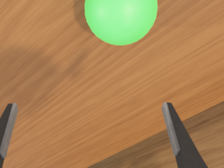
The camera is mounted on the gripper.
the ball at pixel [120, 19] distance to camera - 19.9 cm
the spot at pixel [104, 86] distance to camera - 34.0 cm
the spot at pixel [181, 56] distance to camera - 31.4 cm
